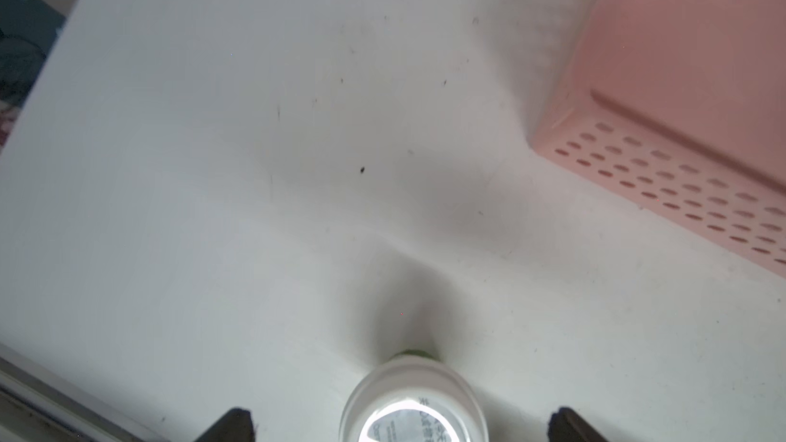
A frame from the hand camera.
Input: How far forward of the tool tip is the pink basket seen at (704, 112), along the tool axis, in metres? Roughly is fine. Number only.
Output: 0.17
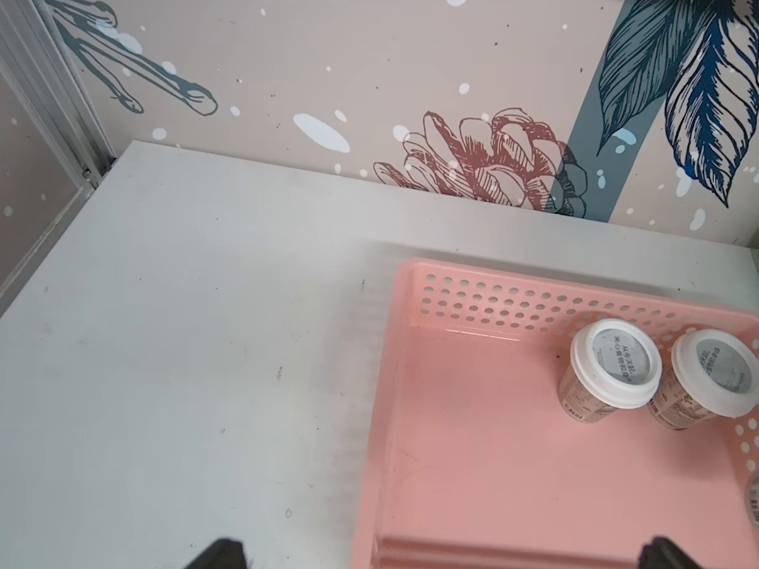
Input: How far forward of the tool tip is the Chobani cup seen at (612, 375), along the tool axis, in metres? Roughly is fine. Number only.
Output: 0.22
